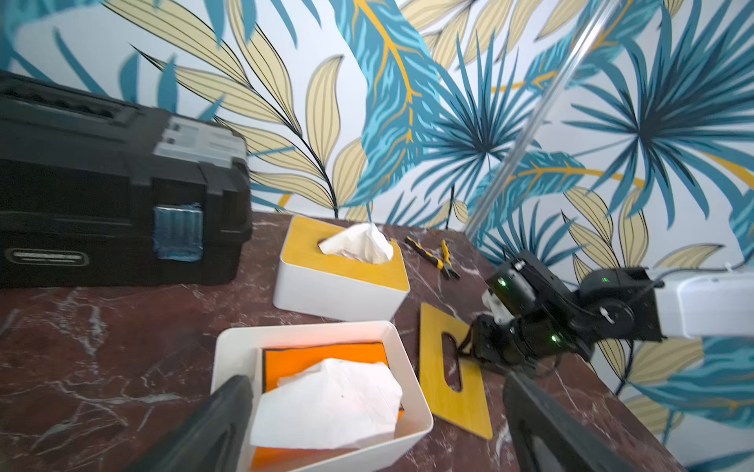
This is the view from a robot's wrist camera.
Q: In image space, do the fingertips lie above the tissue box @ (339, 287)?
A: No.
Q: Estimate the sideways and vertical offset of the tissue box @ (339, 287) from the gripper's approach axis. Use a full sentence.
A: The alignment correction needed for the tissue box @ (339, 287) in the gripper frame is 2.3 inches left and 6.5 inches down.
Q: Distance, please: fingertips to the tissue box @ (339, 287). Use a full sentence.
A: The straight-line distance between the gripper tips and the tissue box @ (339, 287) is 12.6 inches.
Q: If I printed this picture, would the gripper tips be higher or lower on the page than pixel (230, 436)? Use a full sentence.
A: The gripper tips are higher in the picture.
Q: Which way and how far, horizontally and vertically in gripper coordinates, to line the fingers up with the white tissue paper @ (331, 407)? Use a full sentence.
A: To line the gripper up with the white tissue paper @ (331, 407) in its own frame, it should move 1.7 inches left and 6.7 inches down.
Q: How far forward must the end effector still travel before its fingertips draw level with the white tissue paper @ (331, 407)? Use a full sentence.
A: In the gripper's forward direction, the gap from the tips to the white tissue paper @ (331, 407) measures 3.8 inches.
